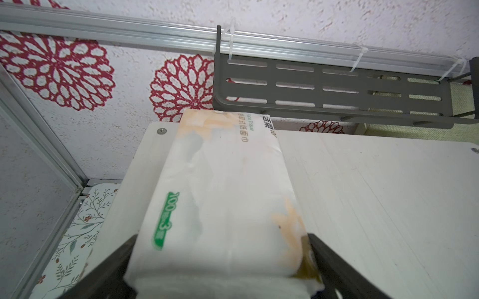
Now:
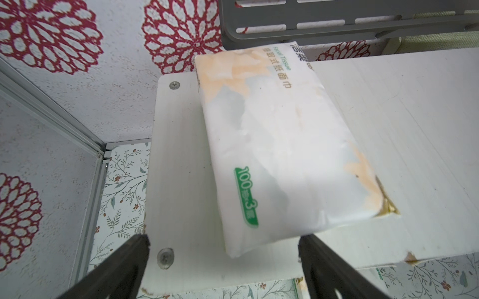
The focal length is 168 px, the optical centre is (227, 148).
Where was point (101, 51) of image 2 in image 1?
[110, 96]
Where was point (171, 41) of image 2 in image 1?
[173, 98]
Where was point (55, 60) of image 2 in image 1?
[67, 97]
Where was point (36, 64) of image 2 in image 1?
[49, 97]
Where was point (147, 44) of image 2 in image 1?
[151, 97]
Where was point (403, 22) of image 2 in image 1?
[360, 112]
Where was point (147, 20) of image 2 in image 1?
[155, 80]
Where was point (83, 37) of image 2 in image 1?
[98, 84]
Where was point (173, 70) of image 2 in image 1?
[170, 121]
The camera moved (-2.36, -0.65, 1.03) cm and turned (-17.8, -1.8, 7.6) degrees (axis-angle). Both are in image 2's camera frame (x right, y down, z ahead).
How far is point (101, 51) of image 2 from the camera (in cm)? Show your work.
In image 1: (110, 96)
Lens distortion: small, but non-square pixels can throw off triangulation
Depth by eye ≈ 32.9 cm
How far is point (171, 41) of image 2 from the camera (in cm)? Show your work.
In image 1: (173, 98)
Lens distortion: small, but non-square pixels can throw off triangulation
Depth by eye ≈ 33.2 cm
